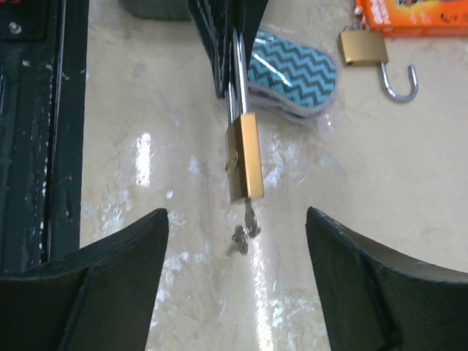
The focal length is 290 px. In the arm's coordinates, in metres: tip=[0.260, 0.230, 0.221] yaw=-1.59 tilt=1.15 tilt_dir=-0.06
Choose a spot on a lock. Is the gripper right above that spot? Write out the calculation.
Lock: pixel (363, 47)
Spot straight below the gripper: (223, 240)
Gap right in the picture ≈ 0.194 m
Gap up in the picture ≈ 0.271 m
Picture right, in the arm's axes = (cos(yaw), sin(yaw)) = (cos(-1.59), sin(-1.59)) = (-0.019, -1.000)
Picture up, in the arm's axes = (-sin(yaw), cos(yaw)) = (1.000, -0.019)
Move = gap right · picture right + gap up · picture up = 0.194 · (-0.019, -1.000) + 0.271 · (1.000, -0.019) = (0.267, -0.199) m
Target = tip + move = (0.260, 0.230) + (0.267, -0.199) = (0.527, 0.031) m
Distance to move = √(0.267² + (-0.199)²) = 0.333 m
Lined up (within 0.02 m)? 0.333 ≥ 0.02, so no
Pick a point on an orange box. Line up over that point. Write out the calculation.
Orange box: pixel (398, 18)
Spot straight below the gripper: (223, 240)
Gap right in the picture ≈ 0.250 m
Gap up in the picture ≈ 0.319 m
Picture right, in the arm's axes = (cos(yaw), sin(yaw)) = (cos(-1.59), sin(-1.59)) = (-0.019, -1.000)
Picture up, in the arm's axes = (-sin(yaw), cos(yaw)) = (1.000, -0.019)
Move = gap right · picture right + gap up · picture up = 0.250 · (-0.019, -1.000) + 0.319 · (1.000, -0.019) = (0.314, -0.256) m
Target = tip + move = (0.260, 0.230) + (0.314, -0.256) = (0.574, -0.026) m
Distance to move = √(0.314² + (-0.256)²) = 0.405 m
Lined up before the move (within 0.02 m)? 0.405 ≥ 0.02, so no
